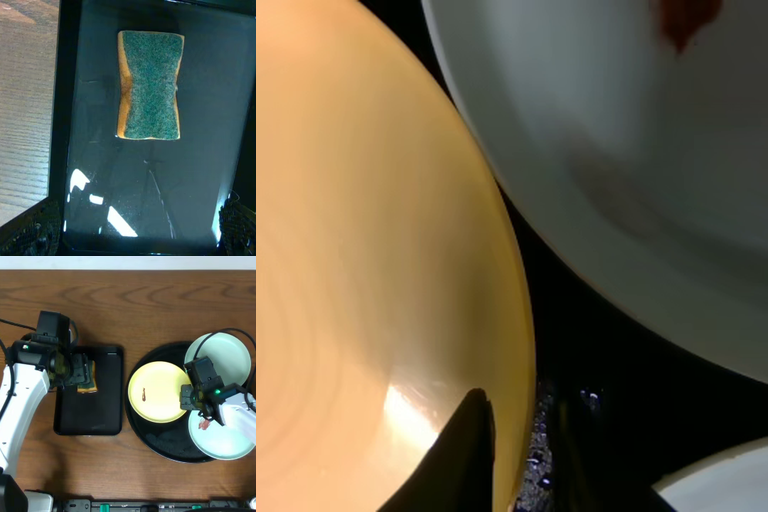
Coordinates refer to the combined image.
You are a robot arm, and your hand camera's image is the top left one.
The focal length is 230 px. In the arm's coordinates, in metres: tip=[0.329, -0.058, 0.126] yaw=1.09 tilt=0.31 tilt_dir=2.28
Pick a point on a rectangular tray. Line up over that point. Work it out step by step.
Rectangular tray: at (217, 143)
Going straight down, the gripper lands at: (123, 140)
Error right in the picture ≈ 0.096 m
Error up in the picture ≈ -0.004 m
Picture right, in the arm's axes = (cos(yaw), sin(yaw)) = (cos(1.09), sin(1.09)) = (0.462, 0.887)
Picture up, in the arm's axes = (-sin(yaw), cos(yaw)) = (-0.887, 0.462)
Move = error right * picture right + error up * picture up = 0.096 * (0.462, 0.887) + (-0.004) * (-0.887, 0.462) = (0.048, 0.083) m
Goal = tip + move = (0.329, -0.058) + (0.048, 0.083) = (0.377, 0.025) m
Distance to move = sqrt(0.048^2 + 0.083^2) = 0.096 m
Lined up already (within 0.02 m)? 0.096 >= 0.02, so no
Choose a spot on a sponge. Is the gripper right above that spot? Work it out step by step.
Sponge: at (150, 85)
Going straight down, the gripper lands at: (123, 140)
Error right in the picture ≈ 0.021 m
Error up in the picture ≈ 0.053 m
Picture right, in the arm's axes = (cos(yaw), sin(yaw)) = (cos(1.09), sin(1.09)) = (0.462, 0.887)
Picture up, in the arm's axes = (-sin(yaw), cos(yaw)) = (-0.887, 0.462)
Move = error right * picture right + error up * picture up = 0.021 * (0.462, 0.887) + 0.053 * (-0.887, 0.462) = (-0.037, 0.043) m
Goal = tip + move = (0.329, -0.058) + (-0.037, 0.043) = (0.292, -0.015) m
Distance to move = sqrt((-0.037)^2 + 0.043^2) = 0.057 m
Lined up (within 0.02 m)? 0.057 >= 0.02, so no
